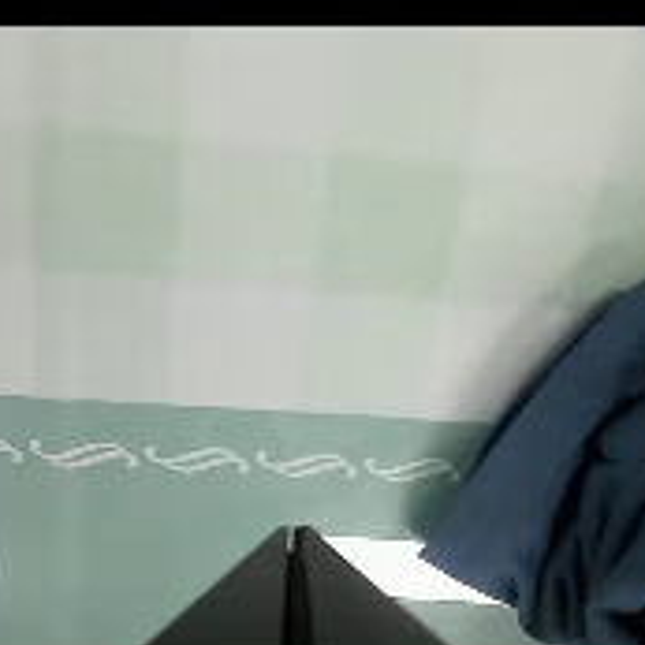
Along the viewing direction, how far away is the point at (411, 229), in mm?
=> Approx. 262 millimeters
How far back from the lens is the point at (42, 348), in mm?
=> Approx. 256 millimeters
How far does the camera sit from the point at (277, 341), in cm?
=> Approx. 26.8 centimeters
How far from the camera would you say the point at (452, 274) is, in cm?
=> Approx. 27.0 centimeters
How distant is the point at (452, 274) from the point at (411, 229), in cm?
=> Approx. 2.0 centimeters
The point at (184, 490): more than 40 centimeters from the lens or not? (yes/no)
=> No
